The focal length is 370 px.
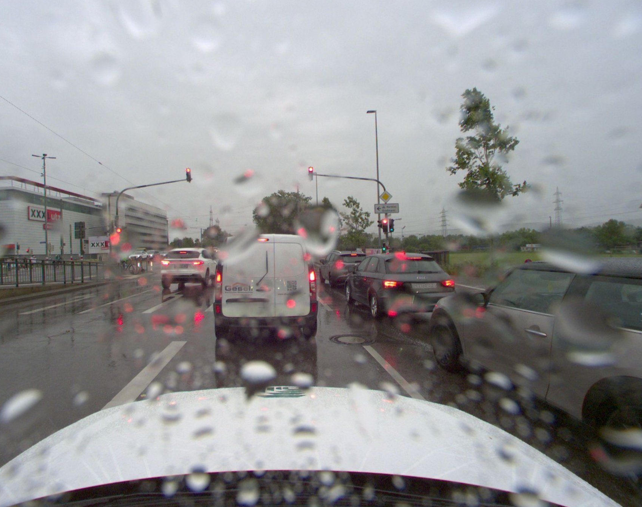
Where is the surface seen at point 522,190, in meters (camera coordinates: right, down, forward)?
(8.27, -2.62, 16.67)

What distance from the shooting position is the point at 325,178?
23647mm

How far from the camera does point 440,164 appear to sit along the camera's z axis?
23.0 meters

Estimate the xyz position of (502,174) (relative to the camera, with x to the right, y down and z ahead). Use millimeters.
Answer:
(7795, -3452, 17372)

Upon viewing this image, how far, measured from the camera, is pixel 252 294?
5766 mm

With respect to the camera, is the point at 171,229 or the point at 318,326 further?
the point at 171,229

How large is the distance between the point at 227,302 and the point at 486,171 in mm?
14926

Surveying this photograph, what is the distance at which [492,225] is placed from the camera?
58.2 ft

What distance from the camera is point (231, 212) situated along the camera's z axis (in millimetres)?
5765

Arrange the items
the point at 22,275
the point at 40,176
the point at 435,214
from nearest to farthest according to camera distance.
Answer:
the point at 22,275 < the point at 435,214 < the point at 40,176

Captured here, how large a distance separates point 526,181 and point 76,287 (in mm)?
19041

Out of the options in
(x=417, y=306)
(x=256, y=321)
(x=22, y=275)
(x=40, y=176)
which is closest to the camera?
(x=256, y=321)

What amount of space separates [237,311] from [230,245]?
107 cm

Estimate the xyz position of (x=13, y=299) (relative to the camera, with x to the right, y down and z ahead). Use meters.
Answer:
(-9.40, 1.40, 9.94)

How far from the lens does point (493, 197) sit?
17.5 metres

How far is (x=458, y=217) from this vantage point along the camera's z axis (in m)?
23.1

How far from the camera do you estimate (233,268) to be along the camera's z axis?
228 inches

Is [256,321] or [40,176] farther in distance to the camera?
[40,176]

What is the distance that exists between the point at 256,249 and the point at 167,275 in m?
9.37

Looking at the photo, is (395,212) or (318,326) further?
(395,212)

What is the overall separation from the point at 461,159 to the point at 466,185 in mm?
1995

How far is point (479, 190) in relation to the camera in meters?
17.7

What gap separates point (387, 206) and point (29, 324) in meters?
19.6
